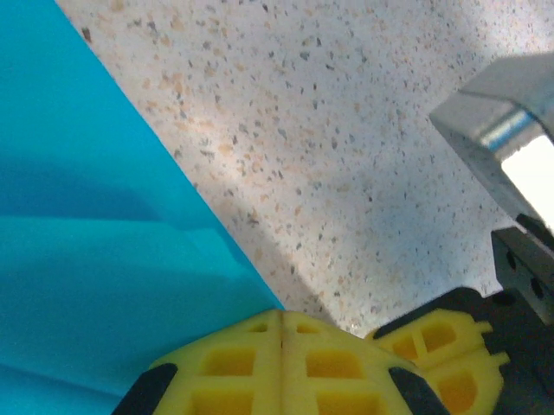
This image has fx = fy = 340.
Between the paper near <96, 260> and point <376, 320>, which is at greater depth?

point <376, 320>

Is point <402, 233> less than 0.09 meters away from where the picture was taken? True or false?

false

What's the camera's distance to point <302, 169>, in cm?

roughly 12.1 centimeters

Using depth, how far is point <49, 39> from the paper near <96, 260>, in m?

roughly 0.054 meters

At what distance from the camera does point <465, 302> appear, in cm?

roughly 10.7 centimeters

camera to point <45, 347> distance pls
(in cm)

roughly 6.1 centimeters

